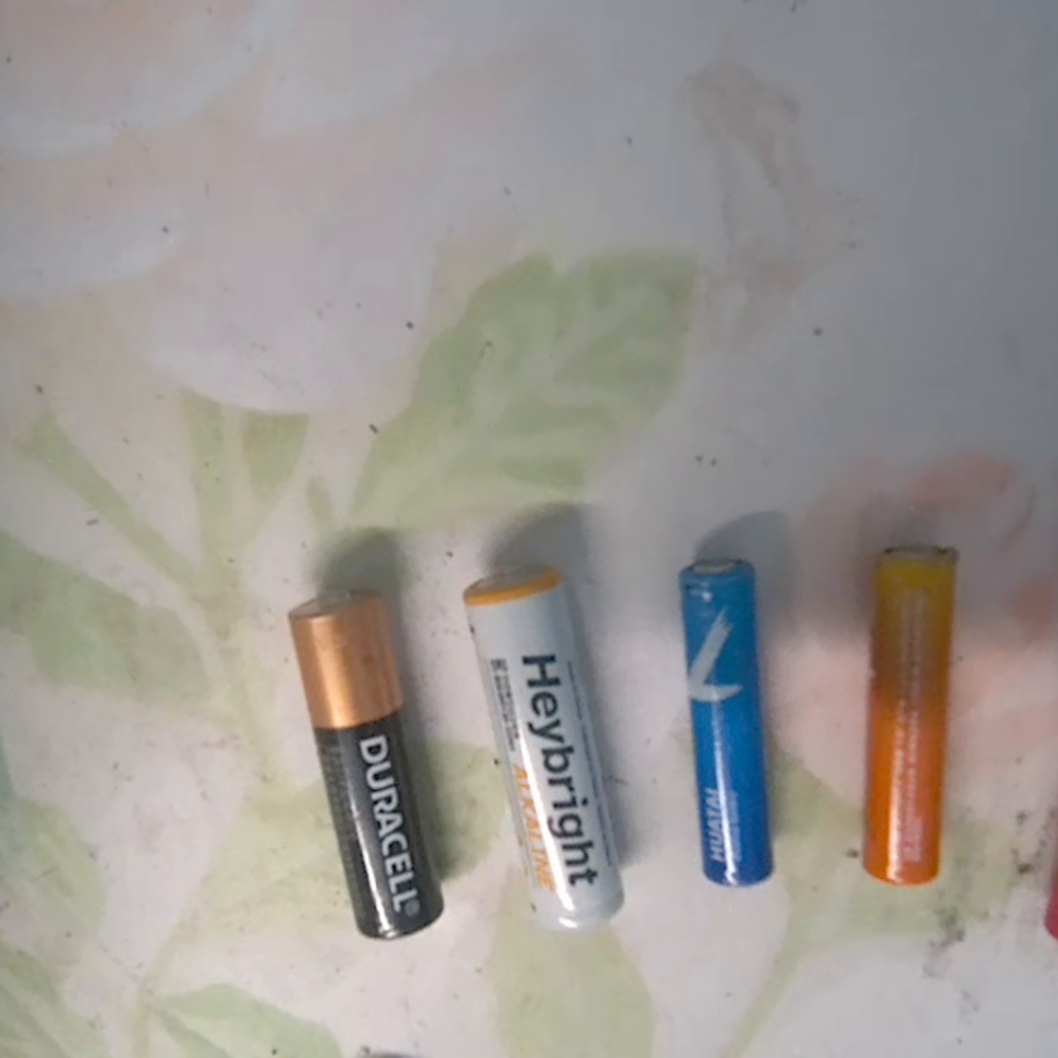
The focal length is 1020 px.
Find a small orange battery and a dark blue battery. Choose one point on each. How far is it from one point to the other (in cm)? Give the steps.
Small orange battery: pixel (908, 572), depth ≈ 13.2 cm
Dark blue battery: pixel (716, 584), depth ≈ 13.6 cm
Difference in the image plane ≈ 2.4 cm
Depth difference = 13.6 − 13.2 = 0.4 cm
Straight-line distance = √(difference in the image plane² + depth difference²) = √(2.4² + 0.4²) = 2.4 cm
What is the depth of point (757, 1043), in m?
0.163
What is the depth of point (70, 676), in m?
0.165
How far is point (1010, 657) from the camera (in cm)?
14.1
